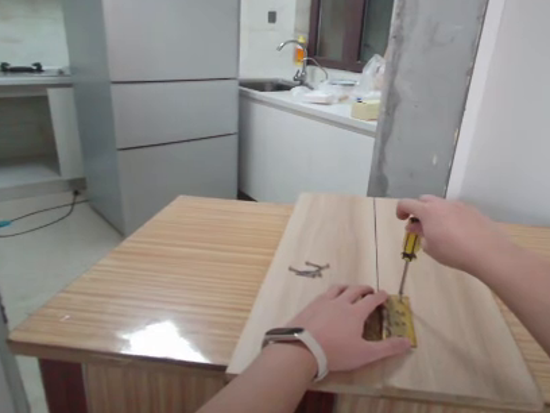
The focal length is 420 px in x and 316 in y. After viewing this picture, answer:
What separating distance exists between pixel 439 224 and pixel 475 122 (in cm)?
63.2

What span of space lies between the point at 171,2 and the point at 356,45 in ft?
3.590

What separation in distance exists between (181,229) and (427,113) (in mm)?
670

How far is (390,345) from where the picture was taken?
1.729 ft

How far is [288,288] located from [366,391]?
0.662 feet

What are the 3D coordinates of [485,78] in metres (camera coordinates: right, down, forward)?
(0.472, -0.372, 0.843)

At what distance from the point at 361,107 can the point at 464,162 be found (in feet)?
1.627

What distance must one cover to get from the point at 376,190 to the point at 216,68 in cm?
97.1

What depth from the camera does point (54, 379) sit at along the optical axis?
67.4 centimetres

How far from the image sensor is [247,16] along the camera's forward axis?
103.86 inches

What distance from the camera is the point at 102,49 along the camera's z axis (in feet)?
4.965

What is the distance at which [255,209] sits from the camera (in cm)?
95.0

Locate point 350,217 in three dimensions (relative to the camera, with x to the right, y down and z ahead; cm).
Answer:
(15.4, 2.8, 86.0)

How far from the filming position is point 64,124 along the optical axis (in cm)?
231.5

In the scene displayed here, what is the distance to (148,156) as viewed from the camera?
187.2 cm

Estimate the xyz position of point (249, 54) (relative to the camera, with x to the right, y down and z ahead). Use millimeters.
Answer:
(-194, -1402, 2780)

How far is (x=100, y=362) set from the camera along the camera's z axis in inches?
24.57

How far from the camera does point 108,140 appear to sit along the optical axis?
1.814m
